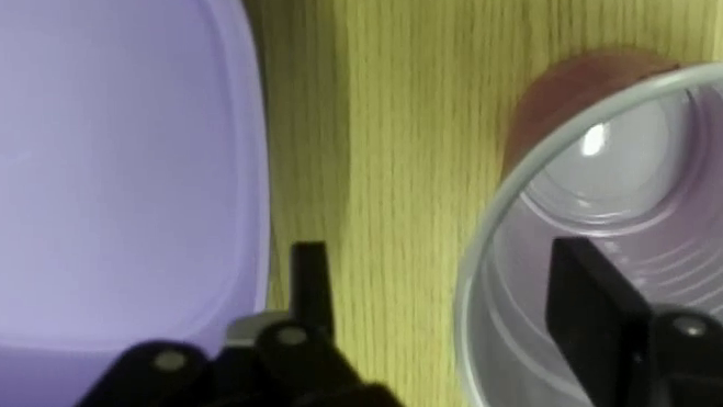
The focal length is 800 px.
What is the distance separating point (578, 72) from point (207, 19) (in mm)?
112

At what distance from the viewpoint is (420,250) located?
0.890 ft

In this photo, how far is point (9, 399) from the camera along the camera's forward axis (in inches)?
11.00

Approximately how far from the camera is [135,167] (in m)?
0.27

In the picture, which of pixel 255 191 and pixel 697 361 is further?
pixel 255 191

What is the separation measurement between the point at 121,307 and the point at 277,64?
10.8 cm

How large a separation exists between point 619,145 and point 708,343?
135 millimetres

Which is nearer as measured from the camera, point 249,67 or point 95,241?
point 249,67

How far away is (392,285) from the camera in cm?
27.7

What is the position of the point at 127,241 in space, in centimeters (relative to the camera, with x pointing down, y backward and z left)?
(1.4, -27.8, 8.3)

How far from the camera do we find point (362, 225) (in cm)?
27.0

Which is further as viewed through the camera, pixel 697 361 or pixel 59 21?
pixel 59 21

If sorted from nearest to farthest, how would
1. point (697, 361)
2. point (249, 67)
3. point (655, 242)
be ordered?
point (697, 361)
point (249, 67)
point (655, 242)

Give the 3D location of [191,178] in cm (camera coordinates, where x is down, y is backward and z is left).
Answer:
(-0.9, -26.7, 5.8)

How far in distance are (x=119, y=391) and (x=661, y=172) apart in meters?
0.19

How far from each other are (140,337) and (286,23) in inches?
5.01

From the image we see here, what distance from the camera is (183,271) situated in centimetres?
28.0

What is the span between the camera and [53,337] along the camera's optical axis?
0.29 meters

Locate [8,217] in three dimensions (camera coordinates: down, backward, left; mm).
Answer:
(5, -278, 127)

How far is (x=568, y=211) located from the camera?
0.836ft

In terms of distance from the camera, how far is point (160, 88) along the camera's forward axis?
25.7 centimetres

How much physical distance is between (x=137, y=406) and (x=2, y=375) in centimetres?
21.4

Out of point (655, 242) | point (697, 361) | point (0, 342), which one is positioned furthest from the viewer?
point (0, 342)
